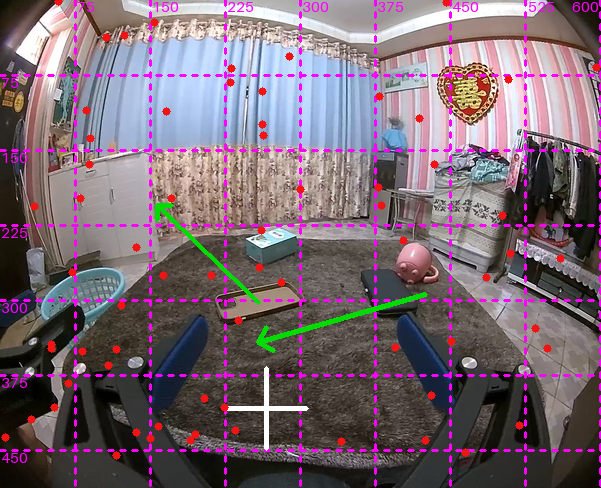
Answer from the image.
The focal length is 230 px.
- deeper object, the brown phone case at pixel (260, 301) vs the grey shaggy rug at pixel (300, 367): brown phone case
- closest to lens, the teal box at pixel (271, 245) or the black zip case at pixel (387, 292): black zip case
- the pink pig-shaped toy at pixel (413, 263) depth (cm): 45
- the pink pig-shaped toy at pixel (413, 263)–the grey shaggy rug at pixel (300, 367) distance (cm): 33
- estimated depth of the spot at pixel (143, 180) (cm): 144
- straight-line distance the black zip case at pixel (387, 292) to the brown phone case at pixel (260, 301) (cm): 23
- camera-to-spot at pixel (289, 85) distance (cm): 223
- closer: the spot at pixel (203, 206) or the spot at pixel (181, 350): spot at pixel (181, 350)
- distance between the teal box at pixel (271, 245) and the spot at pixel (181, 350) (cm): 46
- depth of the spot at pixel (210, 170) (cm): 221
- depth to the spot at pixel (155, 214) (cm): 208
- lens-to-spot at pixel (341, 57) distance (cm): 233
